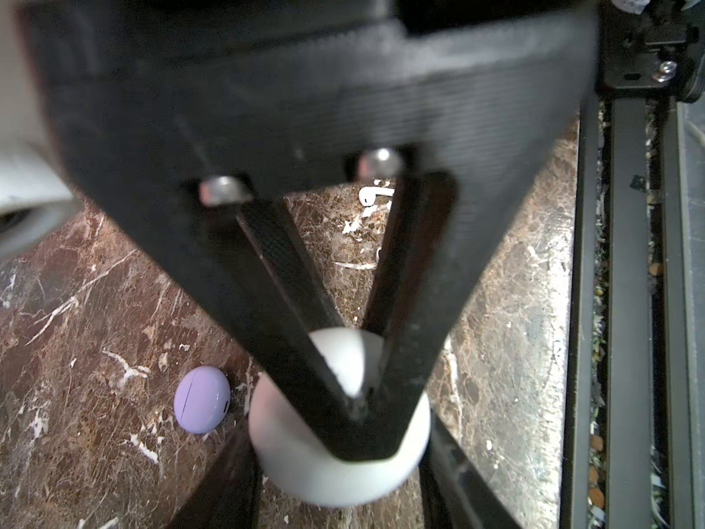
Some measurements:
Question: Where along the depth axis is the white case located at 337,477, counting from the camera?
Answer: around 2.9 inches

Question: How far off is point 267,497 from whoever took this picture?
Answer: around 9.1 inches

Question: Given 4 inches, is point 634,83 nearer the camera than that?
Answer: no

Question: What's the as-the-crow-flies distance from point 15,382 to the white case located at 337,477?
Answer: around 18.4 inches

